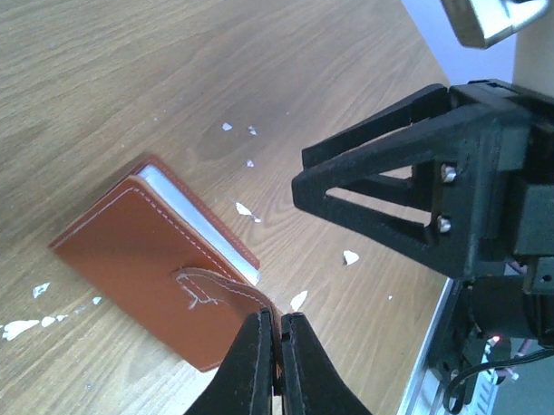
The point at (57, 11) and the point at (471, 318): which of them is farther from the lens?
The point at (471, 318).
The point at (269, 314) and the point at (539, 93): which of them is farther from the lens?
The point at (539, 93).
The point at (216, 347) and the point at (335, 304): which of them is farther from the lens?
The point at (335, 304).
So how far is the point at (269, 314) from the point at (471, 318)? (Unit: centimetres)
35.5 cm.
I need the actual distance from the point at (144, 94) to the point at (335, 304), not the on-screen one. (Unit: centimetres)
20.8 cm.
